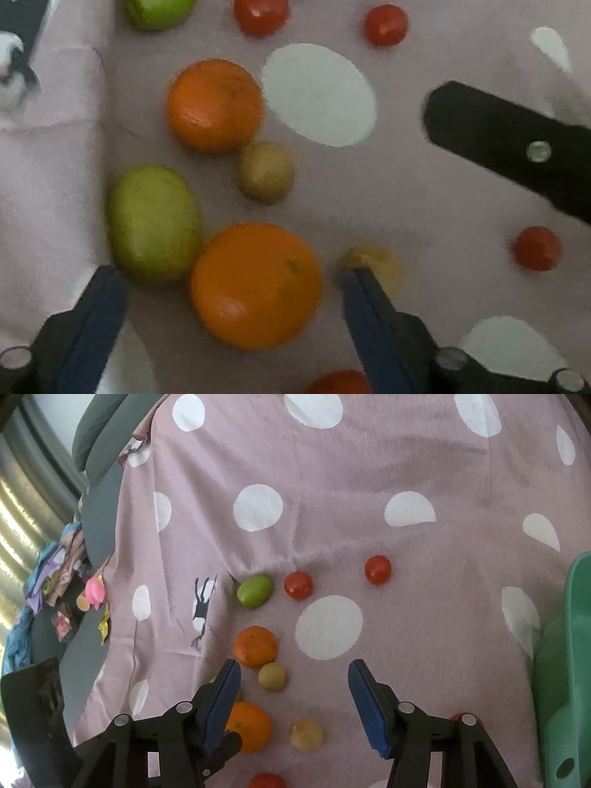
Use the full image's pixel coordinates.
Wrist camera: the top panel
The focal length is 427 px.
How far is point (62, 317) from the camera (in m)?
0.085
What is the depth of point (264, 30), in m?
0.229
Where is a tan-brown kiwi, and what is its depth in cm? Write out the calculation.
Pixel: (266, 171)
Edges: (261, 203), (270, 141)
Apparent size = sqrt((270 - 261)^2 + (203 - 141)^2) = 63 px
Actual size ≈ 2.6 cm
Depth = focal length * actual size / apparent size = 427 * 2.6 / 63 = 17.6 cm
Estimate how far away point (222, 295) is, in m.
0.130
